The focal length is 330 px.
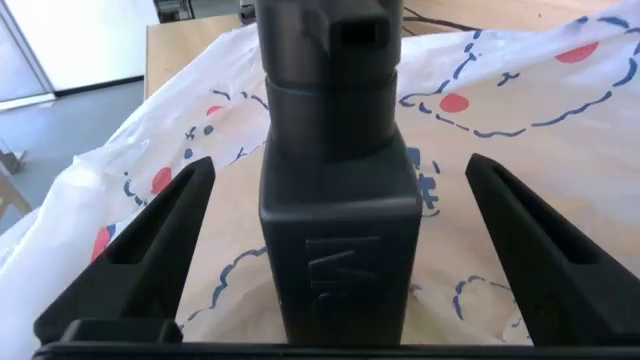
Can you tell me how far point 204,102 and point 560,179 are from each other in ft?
0.551

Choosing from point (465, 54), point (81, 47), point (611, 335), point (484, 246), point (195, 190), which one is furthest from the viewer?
point (81, 47)

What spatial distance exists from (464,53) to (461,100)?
0.020 metres

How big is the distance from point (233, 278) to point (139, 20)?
10.128 ft

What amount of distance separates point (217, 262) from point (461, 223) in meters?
0.134

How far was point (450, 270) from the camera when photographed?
166mm

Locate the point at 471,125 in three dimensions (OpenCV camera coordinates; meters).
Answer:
(0.075, -0.027, 0.160)

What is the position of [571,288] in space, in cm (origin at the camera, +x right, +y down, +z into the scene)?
(5.4, 2.3, 7.0)

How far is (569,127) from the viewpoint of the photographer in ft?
0.468

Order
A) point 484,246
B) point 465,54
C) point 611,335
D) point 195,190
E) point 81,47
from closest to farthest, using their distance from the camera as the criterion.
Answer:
point 611,335 < point 195,190 < point 465,54 < point 484,246 < point 81,47

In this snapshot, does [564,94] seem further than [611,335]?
Yes

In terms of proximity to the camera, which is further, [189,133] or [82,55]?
[82,55]

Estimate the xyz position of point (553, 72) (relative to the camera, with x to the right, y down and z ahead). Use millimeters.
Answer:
(91, -42, 125)

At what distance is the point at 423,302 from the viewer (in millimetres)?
151

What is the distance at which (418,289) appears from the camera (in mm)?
157

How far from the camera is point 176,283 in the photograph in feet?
0.293

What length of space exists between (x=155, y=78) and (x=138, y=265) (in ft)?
1.608

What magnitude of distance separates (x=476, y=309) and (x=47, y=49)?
319.8 cm

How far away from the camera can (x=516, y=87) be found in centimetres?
13.5

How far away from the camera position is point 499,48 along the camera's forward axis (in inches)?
5.02

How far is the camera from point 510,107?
14.5 cm

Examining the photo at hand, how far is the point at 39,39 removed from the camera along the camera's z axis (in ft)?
7.662
